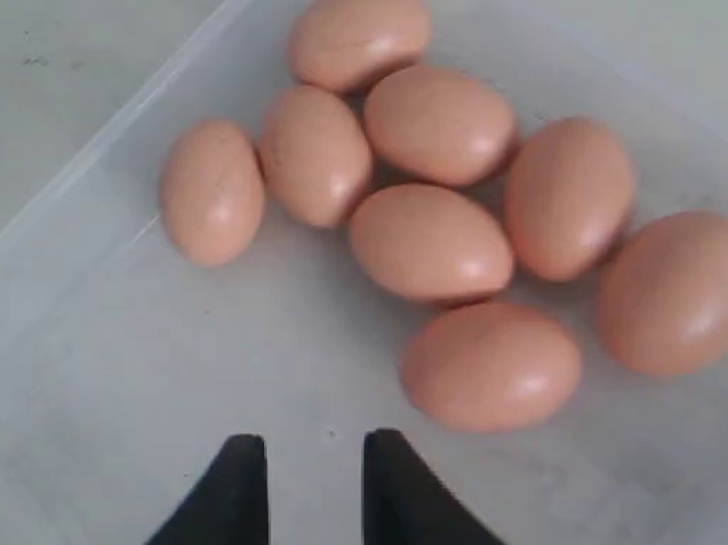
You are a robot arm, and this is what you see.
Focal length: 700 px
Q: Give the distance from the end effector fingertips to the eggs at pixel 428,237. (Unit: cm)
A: Approximately 13.1 centimetres
